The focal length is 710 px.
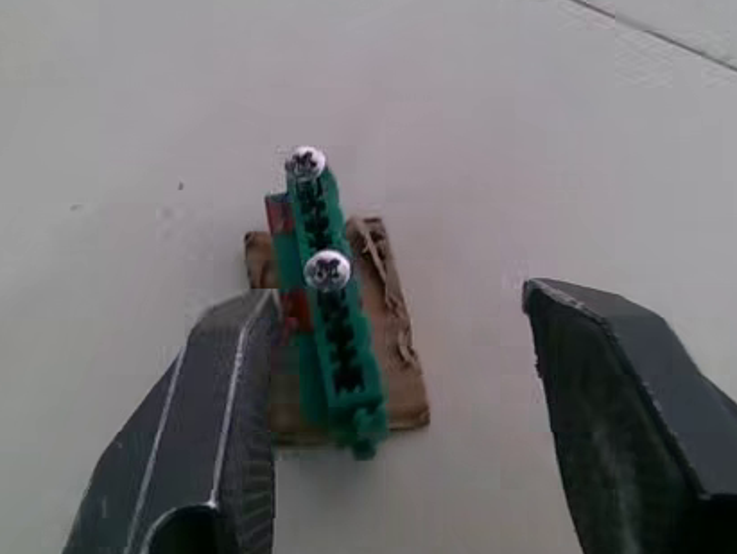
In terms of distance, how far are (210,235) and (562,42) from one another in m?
0.101

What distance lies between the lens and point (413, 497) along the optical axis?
4.45 inches

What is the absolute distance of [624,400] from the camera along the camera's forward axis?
0.070 meters

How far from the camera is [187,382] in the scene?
71mm

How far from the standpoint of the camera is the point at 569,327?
0.275 ft

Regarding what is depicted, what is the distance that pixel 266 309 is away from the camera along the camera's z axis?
0.095 m

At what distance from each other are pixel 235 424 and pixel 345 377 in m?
0.042

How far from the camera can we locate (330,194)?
12.5cm

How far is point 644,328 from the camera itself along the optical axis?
0.075 metres

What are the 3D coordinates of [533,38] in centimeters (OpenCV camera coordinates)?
(4.1, -5.9, 17.7)

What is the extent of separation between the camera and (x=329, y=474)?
4.58 inches

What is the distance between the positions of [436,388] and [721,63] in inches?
4.55

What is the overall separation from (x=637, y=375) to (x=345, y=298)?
0.053 meters

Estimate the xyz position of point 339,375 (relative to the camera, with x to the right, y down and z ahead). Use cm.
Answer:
(-0.4, 1.5, 10.8)

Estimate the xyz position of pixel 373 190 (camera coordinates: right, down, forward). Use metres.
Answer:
(0.001, -0.018, 0.148)

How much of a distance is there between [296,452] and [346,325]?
0.025m

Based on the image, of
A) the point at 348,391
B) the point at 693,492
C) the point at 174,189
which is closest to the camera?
the point at 693,492

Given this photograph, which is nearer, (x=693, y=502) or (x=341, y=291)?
(x=693, y=502)

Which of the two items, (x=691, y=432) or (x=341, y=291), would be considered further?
(x=341, y=291)

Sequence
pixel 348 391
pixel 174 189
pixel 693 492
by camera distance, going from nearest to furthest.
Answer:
pixel 693 492, pixel 348 391, pixel 174 189

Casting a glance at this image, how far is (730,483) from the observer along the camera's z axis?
60mm

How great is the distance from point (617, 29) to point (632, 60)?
12 mm

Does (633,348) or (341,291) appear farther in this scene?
(341,291)
